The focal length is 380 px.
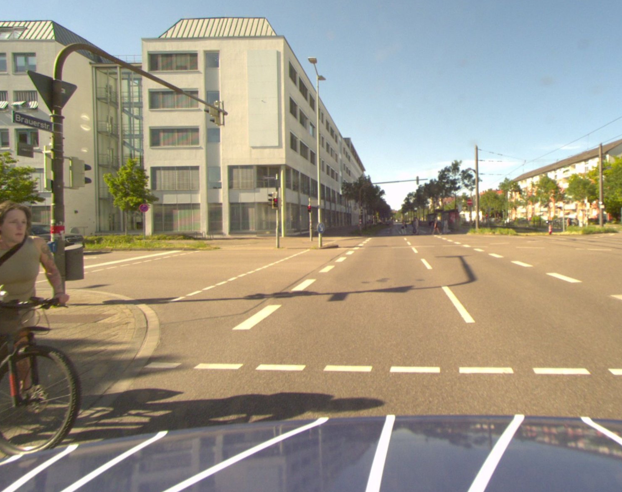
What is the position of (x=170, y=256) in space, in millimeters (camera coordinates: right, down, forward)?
(-6751, 432, 21141)

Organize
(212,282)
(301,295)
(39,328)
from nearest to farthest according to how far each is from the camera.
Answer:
(39,328) < (301,295) < (212,282)

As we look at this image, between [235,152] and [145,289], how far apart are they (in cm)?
2792

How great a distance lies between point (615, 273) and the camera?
8.91 metres

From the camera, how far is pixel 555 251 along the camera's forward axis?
50.9 feet

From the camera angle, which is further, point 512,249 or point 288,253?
point 288,253

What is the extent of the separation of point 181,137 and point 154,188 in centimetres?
546

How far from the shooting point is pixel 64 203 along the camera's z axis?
41.7 meters

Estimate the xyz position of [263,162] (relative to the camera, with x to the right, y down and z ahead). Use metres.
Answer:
(-4.07, -7.84, 36.83)

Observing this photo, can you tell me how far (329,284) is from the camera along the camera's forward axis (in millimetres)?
10120

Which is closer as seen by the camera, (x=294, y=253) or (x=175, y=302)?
(x=175, y=302)

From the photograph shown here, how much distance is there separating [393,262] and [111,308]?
349 inches

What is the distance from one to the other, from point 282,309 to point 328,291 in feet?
6.03

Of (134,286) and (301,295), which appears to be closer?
(301,295)

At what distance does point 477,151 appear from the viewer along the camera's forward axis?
32.7 meters

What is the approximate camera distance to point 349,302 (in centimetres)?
778

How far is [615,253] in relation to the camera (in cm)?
1353

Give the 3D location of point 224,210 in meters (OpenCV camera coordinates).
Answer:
(-7.65, -3.41, 37.93)

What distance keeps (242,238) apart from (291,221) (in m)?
6.15

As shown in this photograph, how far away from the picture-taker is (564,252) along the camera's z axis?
14801 mm

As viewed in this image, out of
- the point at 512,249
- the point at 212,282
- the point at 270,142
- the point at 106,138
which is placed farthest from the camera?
the point at 106,138

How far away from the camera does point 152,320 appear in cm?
747

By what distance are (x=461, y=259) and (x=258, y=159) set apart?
26.6 metres
